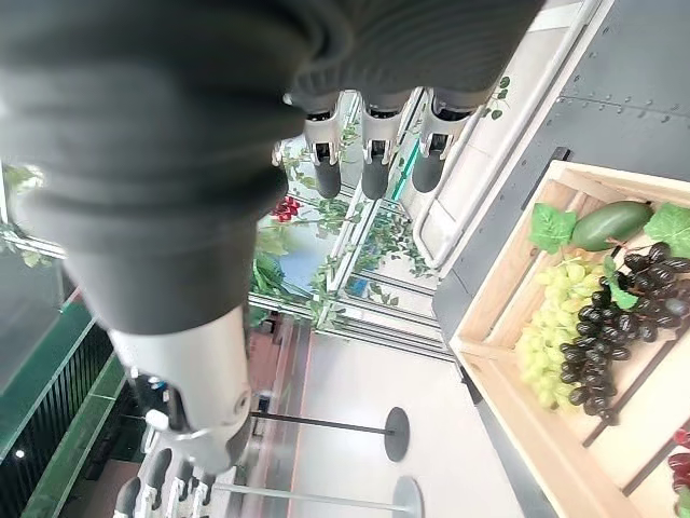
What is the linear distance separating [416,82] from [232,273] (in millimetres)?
68

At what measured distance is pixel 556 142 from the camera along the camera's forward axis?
760 mm

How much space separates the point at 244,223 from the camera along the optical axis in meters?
0.057

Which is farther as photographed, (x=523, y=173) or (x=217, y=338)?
(x=523, y=173)

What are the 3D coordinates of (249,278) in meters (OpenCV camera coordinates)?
(-0.016, 0.000, 0.067)

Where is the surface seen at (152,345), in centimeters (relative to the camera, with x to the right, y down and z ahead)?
(-3.3, 1.3, 6.4)

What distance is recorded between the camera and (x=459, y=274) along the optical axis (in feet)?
3.460

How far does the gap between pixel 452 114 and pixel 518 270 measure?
1.857 ft

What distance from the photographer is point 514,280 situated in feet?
2.029

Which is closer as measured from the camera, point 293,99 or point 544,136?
point 293,99

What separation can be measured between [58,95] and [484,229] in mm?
1072

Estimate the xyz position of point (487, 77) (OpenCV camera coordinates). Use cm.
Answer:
(4.1, -5.1, 8.7)

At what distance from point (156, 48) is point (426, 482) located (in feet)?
7.245

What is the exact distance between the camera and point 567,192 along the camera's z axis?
53.6cm

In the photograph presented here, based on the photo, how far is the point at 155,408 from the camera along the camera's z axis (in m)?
0.078

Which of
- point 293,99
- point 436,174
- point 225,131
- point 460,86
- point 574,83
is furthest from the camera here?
point 574,83

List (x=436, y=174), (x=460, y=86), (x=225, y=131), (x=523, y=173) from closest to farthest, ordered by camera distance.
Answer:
(x=225, y=131) < (x=460, y=86) < (x=436, y=174) < (x=523, y=173)

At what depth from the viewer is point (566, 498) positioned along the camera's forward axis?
15.71 inches

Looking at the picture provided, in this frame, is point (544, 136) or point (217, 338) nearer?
point (217, 338)

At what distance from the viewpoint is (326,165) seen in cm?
18.7

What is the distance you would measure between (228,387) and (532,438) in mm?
542

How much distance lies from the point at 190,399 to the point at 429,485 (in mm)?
2117

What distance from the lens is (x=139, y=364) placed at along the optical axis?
6.7 centimetres
